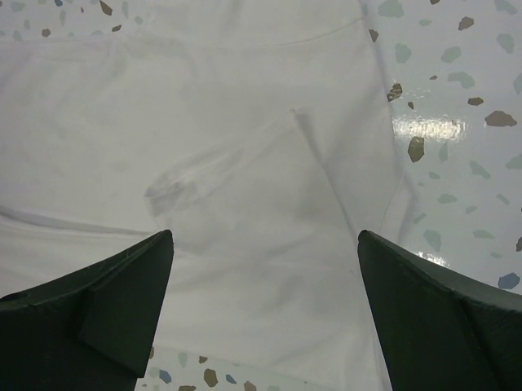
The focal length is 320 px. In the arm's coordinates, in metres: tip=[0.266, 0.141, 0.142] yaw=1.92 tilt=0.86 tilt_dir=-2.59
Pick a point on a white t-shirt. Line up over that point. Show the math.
White t-shirt: at (247, 103)
Where the gripper would land: (301, 216)
Error right in the image ~ -0.046 m
Error up in the image ~ 0.098 m
Image right, in the arm's axes = (cos(yaw), sin(yaw)) = (cos(1.92), sin(1.92)) = (-0.342, 0.940)
Image up, in the arm's axes = (-sin(yaw), cos(yaw)) = (-0.940, -0.342)
Move = error right * image right + error up * image up = -0.046 * (-0.342, 0.940) + 0.098 * (-0.940, -0.342) = (-0.076, -0.077) m
Target = tip + move = (0.266, 0.141) + (-0.076, -0.077) = (0.190, 0.064) m
Distance to move = sqrt((-0.076)**2 + (-0.077)**2) = 0.108 m
Lined up to begin with (within 0.02 m)? 0.108 >= 0.02, so no
